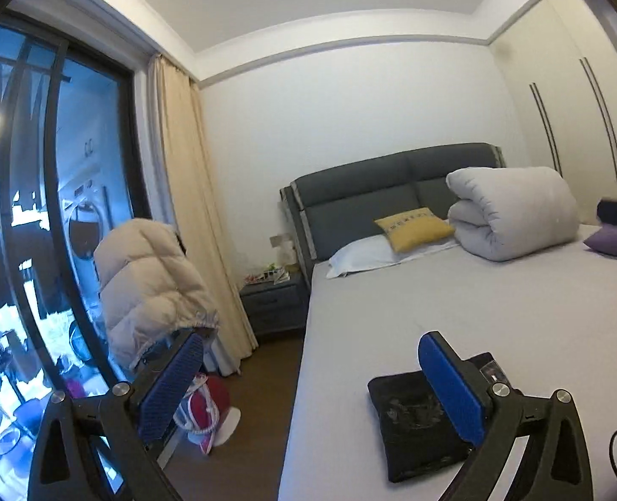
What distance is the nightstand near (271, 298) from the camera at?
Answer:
1.95m
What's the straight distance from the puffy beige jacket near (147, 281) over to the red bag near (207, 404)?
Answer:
0.68m
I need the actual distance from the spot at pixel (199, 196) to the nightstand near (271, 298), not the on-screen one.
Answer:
0.91m
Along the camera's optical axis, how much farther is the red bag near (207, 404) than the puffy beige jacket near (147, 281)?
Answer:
0.20m
